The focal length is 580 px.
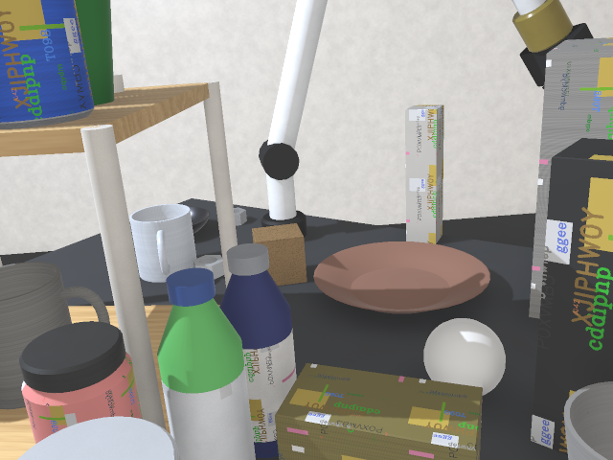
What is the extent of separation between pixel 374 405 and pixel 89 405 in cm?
17.4

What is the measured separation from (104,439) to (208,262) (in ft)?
1.765

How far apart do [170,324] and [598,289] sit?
276 millimetres

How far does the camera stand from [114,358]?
12.79 inches

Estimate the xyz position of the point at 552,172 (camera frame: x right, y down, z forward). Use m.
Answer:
(0.157, -0.037, 0.378)

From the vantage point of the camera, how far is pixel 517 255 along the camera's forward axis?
2.575 ft

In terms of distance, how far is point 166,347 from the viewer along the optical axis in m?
0.365

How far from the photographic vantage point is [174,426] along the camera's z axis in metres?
0.379

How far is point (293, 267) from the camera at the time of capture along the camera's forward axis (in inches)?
28.95

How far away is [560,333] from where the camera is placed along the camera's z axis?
1.335ft

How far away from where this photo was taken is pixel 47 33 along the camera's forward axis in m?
0.344

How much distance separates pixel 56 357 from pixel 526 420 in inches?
14.14

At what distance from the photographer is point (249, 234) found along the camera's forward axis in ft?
3.065

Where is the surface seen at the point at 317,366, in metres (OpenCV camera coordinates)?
(0.008, 0.099, 0.420)

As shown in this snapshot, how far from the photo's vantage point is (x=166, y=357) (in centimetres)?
36.3

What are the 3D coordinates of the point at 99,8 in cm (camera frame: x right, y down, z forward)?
(-15.7, -16.8, 43.3)
